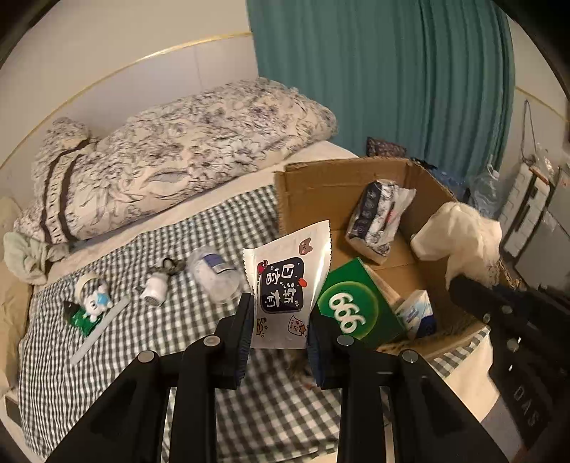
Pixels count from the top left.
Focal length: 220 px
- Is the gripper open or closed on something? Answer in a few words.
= Closed on a packet
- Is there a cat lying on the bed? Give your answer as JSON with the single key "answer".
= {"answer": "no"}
- How far apart, point to point, are the checked bedspread at (143, 338) and the dark printed pouch at (376, 214), in centimetres? Roughly is fine.
= 43
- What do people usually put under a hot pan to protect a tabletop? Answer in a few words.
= A trivet or heat mat
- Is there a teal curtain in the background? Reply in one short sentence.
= Yes, a teal curtain hangs at the back.
